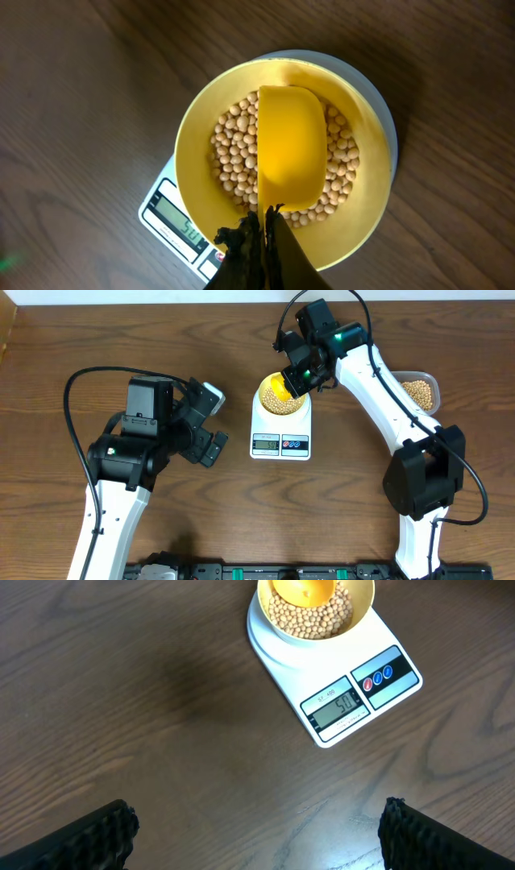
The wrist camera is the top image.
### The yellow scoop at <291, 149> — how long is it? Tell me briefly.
Probably 6.0 centimetres.

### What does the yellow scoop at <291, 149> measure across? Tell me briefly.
Approximately 3.2 centimetres.

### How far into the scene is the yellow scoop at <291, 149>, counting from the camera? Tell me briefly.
Approximately 11.5 centimetres.

